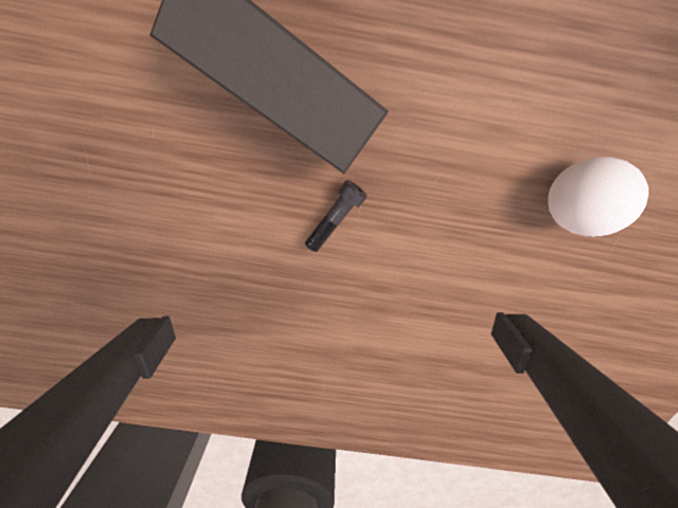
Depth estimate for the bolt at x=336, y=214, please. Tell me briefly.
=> Around 7.1 inches.
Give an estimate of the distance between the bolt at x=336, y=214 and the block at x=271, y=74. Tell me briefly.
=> About 3.1 inches, straight-line.
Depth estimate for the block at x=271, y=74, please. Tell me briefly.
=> 4.7 inches.
